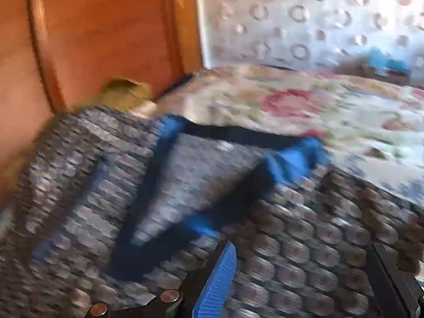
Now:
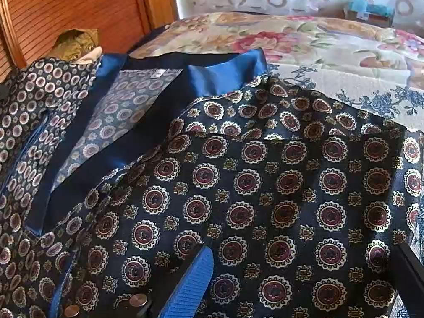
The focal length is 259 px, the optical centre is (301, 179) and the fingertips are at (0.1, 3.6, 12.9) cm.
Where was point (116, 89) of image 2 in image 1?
[183, 154]
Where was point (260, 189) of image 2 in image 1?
[338, 262]
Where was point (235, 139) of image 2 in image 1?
[314, 223]
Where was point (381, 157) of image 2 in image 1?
[418, 237]
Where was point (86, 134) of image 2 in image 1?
[161, 196]
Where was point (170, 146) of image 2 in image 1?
[260, 224]
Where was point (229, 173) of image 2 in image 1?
[313, 249]
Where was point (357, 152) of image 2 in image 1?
[401, 234]
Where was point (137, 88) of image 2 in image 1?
[207, 159]
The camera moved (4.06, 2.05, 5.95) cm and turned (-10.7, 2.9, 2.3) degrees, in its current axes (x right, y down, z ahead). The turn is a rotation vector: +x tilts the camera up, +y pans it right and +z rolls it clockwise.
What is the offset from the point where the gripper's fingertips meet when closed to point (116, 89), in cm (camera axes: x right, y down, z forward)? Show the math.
Same point in image 1: (183, 154)
Lens distortion: too large to triangulate
Depth ≈ 21.6 cm
Right of the camera ≈ -20.1 cm
Down from the camera ≈ -9.8 cm
Offset = (right, down, depth) - fingertips = (-20.1, -9.8, 21.6) - (0.1, 3.6, 12.9) = (-20.2, -13.4, 8.7) cm
Between the fingers? no
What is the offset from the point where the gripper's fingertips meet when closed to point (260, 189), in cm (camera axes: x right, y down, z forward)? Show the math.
Same point in image 1: (338, 262)
Lens distortion: small
Without the rotation = (338, 262) rotated by (10.7, -2.9, -2.3) degrees = (326, 210)
Parallax in x = 326 - 260 = 66 px
Pixels from centre = 326 - 301 = 25 px
Depth = (focal length × move right - pixels from centre × move ahead) / parallax = (259 × 4.06 - 25 × 5.95) / 66 = (1051.54 - 148.75) / 66 = 902.79 / 66 = 13.7 cm
Right of the camera = (x - centre x) × depth / focal length = (260 - 301) × 13.7 / 259 = -2.2 cm
Down from the camera = (y - centre y) × depth / focal length = (189 - 179) × 13.7 / 259 = 0.5 cm
Offset = (right, down, depth) - fingertips = (-2.2, 0.5, 13.7) - (0.1, 3.6, 12.9) = (-2.3, -3.1, 0.8) cm
Between the fingers? no
